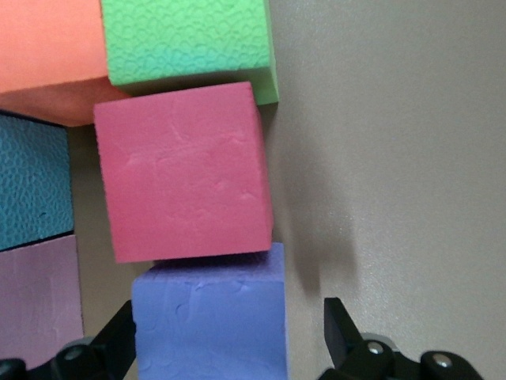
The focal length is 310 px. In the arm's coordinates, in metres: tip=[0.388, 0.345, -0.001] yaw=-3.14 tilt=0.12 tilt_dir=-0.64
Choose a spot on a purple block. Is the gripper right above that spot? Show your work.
Purple block: at (41, 320)
Spot straight below the gripper: (234, 302)
Gap right in the picture ≈ -0.094 m
Gap up in the picture ≈ -0.003 m
Picture right, in the arm's axes = (cos(yaw), sin(yaw)) = (cos(-3.14), sin(-3.14)) = (-1.000, -0.002)
Picture up, in the arm's axes = (-sin(yaw), cos(yaw)) = (0.002, -1.000)
Move = gap right × picture right + gap up × picture up = -0.094 × (-1.000, -0.002) + (-0.003) × (0.002, -1.000) = (0.094, 0.003) m
Goal = tip + move = (0.388, 0.345) + (0.094, 0.003) = (0.482, 0.348) m
Distance to move = √(0.094² + 0.003²) = 0.094 m
Lined up (within 0.02 m)? 0.094 ≥ 0.02, so no
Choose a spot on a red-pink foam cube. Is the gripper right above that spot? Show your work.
Red-pink foam cube: at (183, 156)
Spot straight below the gripper: (234, 302)
Gap right in the picture ≈ -0.009 m
Gap up in the picture ≈ 0.075 m
Picture right, in the arm's axes = (cos(yaw), sin(yaw)) = (cos(-3.14), sin(-3.14)) = (-1.000, -0.002)
Picture up, in the arm's axes = (-sin(yaw), cos(yaw)) = (0.002, -1.000)
Move = gap right × picture right + gap up × picture up = -0.009 × (-1.000, -0.002) + 0.075 × (0.002, -1.000) = (0.009, -0.075) m
Goal = tip + move = (0.388, 0.345) + (0.009, -0.075) = (0.397, 0.270) m
Distance to move = √(0.009² + (-0.075)²) = 0.076 m
Lined up (within 0.02 m)? 0.076 ≥ 0.02, so no
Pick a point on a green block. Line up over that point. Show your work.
Green block: at (168, 45)
Spot straight below the gripper: (234, 302)
Gap right in the picture ≈ -0.014 m
Gap up in the picture ≈ 0.113 m
Picture right, in the arm's axes = (cos(yaw), sin(yaw)) = (cos(-3.14), sin(-3.14)) = (-1.000, -0.002)
Picture up, in the arm's axes = (-sin(yaw), cos(yaw)) = (0.002, -1.000)
Move = gap right × picture right + gap up × picture up = -0.014 × (-1.000, -0.002) + 0.113 × (0.002, -1.000) = (0.014, -0.113) m
Goal = tip + move = (0.388, 0.345) + (0.014, -0.113) = (0.402, 0.232) m
Distance to move = √(0.014² + (-0.113)²) = 0.114 m
Lined up before moving (within 0.02 m)? 0.114 ≥ 0.02, so no
